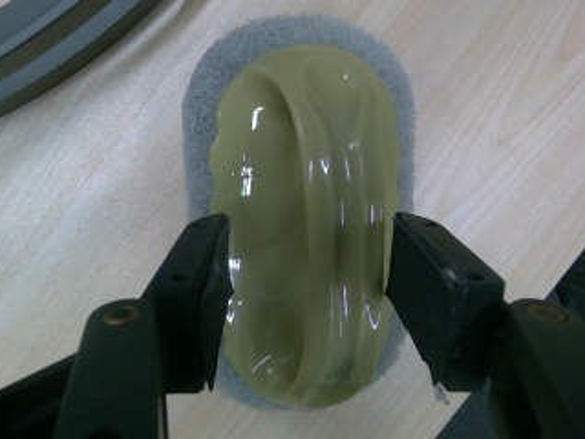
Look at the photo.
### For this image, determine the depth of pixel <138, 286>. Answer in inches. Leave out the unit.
5.8

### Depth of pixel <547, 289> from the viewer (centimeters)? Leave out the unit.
19.3

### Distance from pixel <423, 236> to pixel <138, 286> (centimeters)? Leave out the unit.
10.7

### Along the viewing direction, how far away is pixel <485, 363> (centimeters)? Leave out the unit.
7.7

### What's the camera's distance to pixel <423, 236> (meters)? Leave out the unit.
0.089

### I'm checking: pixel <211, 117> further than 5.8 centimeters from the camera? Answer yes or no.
Yes

